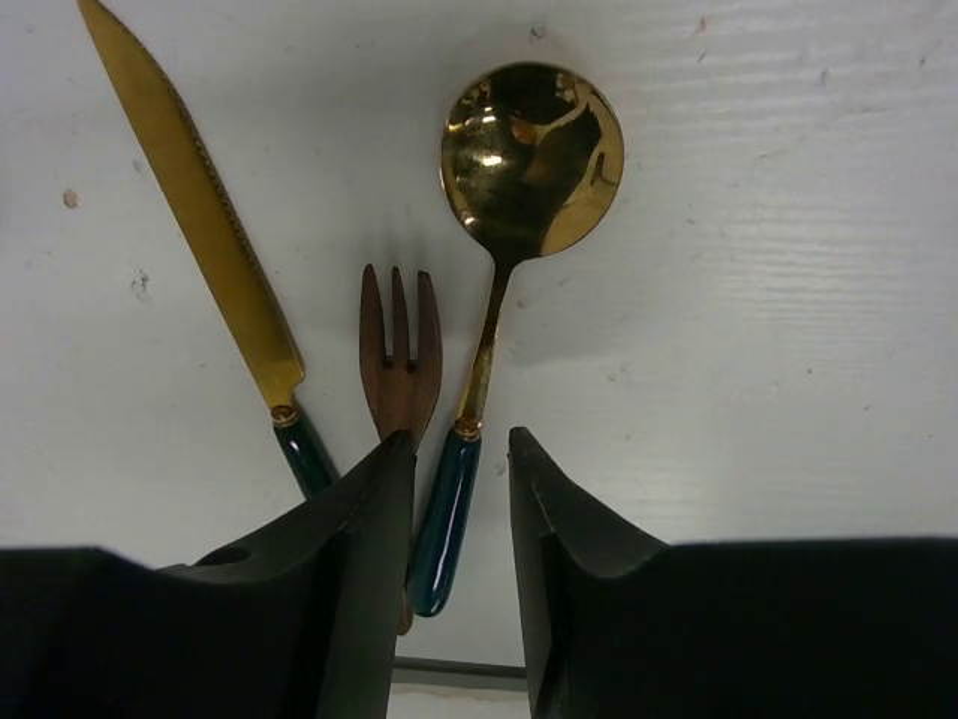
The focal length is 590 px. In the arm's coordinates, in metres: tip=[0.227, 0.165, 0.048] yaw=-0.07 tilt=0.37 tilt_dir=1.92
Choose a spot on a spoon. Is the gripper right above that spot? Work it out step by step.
Spoon: at (533, 149)
Going straight down, the gripper lands at: (477, 386)
Error right in the picture: about 0.014 m
Error up in the picture: about 0.067 m
Picture right, in the arm's axes = (cos(yaw), sin(yaw)) = (cos(-0.07), sin(-0.07)) = (0.998, -0.070)
Picture up, in the arm's axes = (-sin(yaw), cos(yaw)) = (0.070, 0.998)
Move = error right * picture right + error up * picture up = 0.014 * (0.998, -0.070) + 0.067 * (0.070, 0.998) = (0.019, 0.066) m
Goal = tip + move = (0.227, 0.165) + (0.019, 0.066) = (0.246, 0.231) m
Length of the move = sqrt(0.019^2 + 0.066^2) = 0.069 m
Lined up (within 0.02 m)? 0.069 >= 0.02, so no
